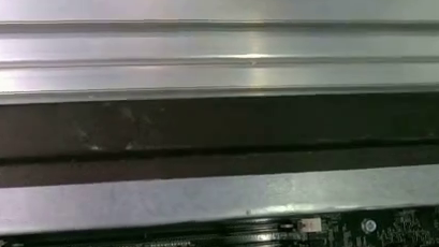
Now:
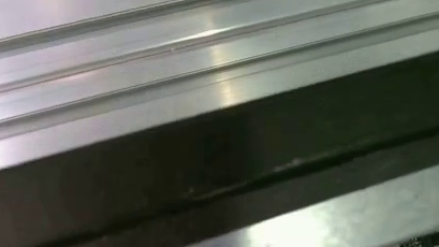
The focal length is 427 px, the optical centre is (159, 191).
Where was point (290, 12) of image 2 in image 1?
[363, 53]
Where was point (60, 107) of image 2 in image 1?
[146, 91]
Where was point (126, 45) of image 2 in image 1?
[215, 50]
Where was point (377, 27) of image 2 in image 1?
[437, 83]
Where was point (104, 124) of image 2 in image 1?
hidden
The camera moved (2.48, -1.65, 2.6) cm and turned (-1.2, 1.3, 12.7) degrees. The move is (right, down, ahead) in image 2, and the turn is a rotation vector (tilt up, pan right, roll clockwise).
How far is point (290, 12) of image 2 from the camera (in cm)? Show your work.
Same point in image 1: (363, 53)
Lens distortion: small
Without the rotation = (363, 53) rotated by (1.2, -1.3, -12.7) degrees = (317, 4)
Shift in x = 317 - 290 = 27 px
Pixels from centre = 317 - 159 = 158 px
Depth = (focal length * move right - pixels from centre * move ahead) / shift = (427 * 2.48 - 158 * 2.6) / 27 = (1058.96 - 410.8) / 27 = 648.16 / 27 = 24.0 cm
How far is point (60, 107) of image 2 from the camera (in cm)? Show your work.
Same point in image 1: (146, 91)
Lens distortion: small
Without the rotation = (146, 91) rotated by (1.2, -1.3, -12.7) degrees = (113, 88)
Shift in x = 113 - 60 = 53 px
Pixels from centre = 113 - 159 = -46 px
Depth = (focal length * move right - pixels from centre * move ahead) / shift = (427 * 2.48 - (-46) * 2.6) / 53 = (1058.96 - (-119.6)) / 53 = 1178.56 / 53 = 22.2 cm
